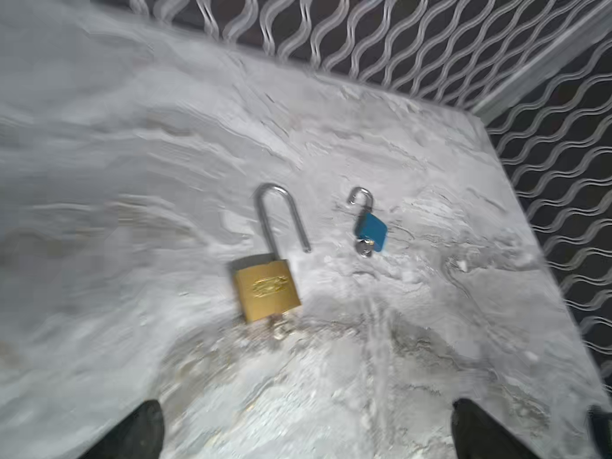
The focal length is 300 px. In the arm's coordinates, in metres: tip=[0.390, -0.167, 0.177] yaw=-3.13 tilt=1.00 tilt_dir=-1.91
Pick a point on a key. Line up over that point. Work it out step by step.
Key: at (280, 326)
Going straight down, the gripper lands at: (203, 412)
Offset right in the picture ≈ 0.062 m
Offset up in the picture ≈ 0.066 m
Picture right, in the arm's axes = (cos(yaw), sin(yaw)) = (cos(-3.13), sin(-3.13)) = (-1.000, -0.012)
Picture up, in the arm's axes = (-sin(yaw), cos(yaw)) = (0.012, -1.000)
Move = offset right · picture right + offset up · picture up = 0.062 · (-1.000, -0.012) + 0.066 · (0.012, -1.000) = (-0.061, -0.067) m
Target = tip + move = (0.390, -0.167) + (-0.061, -0.067) = (0.329, -0.234) m
Length of the move = √((-0.061)² + (-0.067)²) = 0.091 m
Already lined up (within 0.02 m)? 0.091 ≥ 0.02, so no
